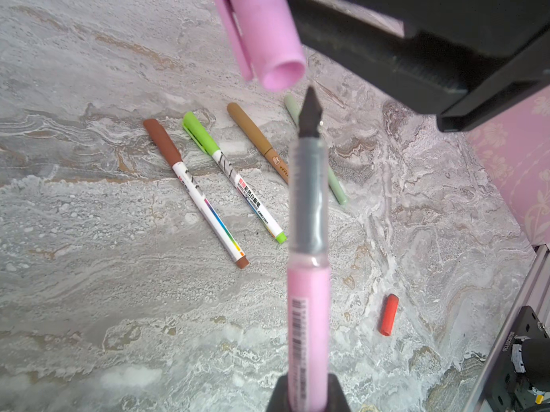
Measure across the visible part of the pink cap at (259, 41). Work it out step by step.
Physical size ≈ 1.8 cm
Edges: (233, 50), (296, 29)
Size in pixels = √((296 - 233)² + (50 - 29)²) = 66 px
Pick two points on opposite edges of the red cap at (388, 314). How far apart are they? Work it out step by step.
Physical size ≈ 4.3 cm
Edges: (384, 335), (394, 294)
Size in pixels = √((394 - 384)² + (335 - 294)²) = 42 px
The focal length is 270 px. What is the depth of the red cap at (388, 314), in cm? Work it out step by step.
Distance = focal length × physical size / size in pixels = 270 × 4.3 / 42 = 27.6 cm
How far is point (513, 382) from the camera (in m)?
0.355
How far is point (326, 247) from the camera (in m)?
0.068
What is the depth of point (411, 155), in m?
0.431
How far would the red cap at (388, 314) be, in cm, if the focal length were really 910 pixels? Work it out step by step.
Distance = focal length × physical size / size in pixels = 910 × 4.3 / 42 = 93.2 cm
